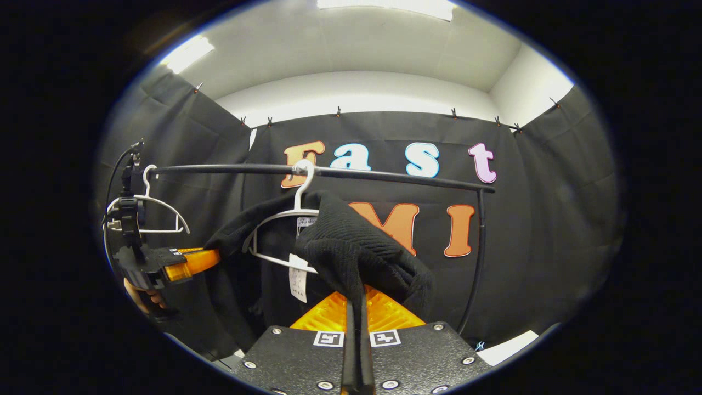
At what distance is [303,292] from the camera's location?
0.848ft

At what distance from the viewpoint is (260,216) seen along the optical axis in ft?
0.987

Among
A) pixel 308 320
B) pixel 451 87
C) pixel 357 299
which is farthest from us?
pixel 451 87

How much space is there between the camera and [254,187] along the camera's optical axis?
3.639ft

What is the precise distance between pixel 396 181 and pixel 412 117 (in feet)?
3.293

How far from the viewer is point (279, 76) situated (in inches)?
68.46

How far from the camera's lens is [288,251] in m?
0.303

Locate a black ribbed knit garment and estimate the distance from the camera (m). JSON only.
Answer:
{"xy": [356, 252], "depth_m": 0.126}

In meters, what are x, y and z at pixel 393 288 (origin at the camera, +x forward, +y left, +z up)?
(0.126, -0.034, -0.082)

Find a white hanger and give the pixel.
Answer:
[285,216]

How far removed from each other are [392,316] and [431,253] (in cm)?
85.1

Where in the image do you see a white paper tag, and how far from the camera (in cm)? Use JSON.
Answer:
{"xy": [296, 282], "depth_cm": 27.6}

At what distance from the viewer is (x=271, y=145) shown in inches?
46.69

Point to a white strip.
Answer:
(510, 346)

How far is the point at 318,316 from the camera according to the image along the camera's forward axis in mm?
85

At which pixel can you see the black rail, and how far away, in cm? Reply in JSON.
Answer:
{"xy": [384, 174], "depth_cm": 32.3}

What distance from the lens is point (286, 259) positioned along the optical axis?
30.2 cm

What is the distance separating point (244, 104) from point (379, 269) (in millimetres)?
2797

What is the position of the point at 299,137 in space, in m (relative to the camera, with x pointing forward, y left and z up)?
(1.157, 0.382, 0.531)

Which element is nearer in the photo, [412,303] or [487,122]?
[412,303]

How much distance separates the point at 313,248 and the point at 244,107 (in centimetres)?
269.9

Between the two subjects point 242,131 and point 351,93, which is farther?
point 351,93
